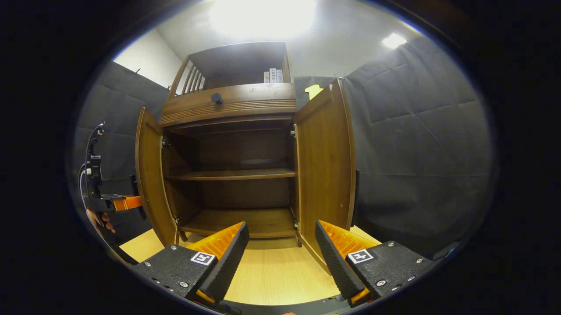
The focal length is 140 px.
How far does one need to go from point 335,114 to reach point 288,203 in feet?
2.462

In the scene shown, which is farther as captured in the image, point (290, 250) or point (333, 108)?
point (290, 250)

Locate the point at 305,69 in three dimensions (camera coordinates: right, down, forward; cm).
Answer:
(27.1, -117.5, 126.5)

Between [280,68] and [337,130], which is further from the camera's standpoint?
[280,68]

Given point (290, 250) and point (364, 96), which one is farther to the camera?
point (364, 96)

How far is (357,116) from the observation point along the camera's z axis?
0.936 metres

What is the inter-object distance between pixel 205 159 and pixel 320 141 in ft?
2.363

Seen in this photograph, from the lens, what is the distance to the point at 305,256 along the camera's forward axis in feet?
1.452

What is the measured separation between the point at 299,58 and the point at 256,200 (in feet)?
5.799

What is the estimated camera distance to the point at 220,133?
2.534 ft

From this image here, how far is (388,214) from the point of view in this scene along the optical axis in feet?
1.996

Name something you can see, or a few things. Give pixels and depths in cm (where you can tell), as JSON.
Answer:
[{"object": "worktop", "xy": [271, 275]}, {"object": "cabinet", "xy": [232, 105], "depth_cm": 44.7}]

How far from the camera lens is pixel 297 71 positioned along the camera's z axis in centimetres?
127.0

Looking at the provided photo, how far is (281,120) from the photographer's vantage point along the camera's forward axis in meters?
0.500

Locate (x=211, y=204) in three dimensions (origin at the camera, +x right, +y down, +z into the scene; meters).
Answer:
(-0.477, 0.338, 0.831)

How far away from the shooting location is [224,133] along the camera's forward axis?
2.523ft

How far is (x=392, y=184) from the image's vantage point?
0.621 m

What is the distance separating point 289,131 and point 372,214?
79.6cm
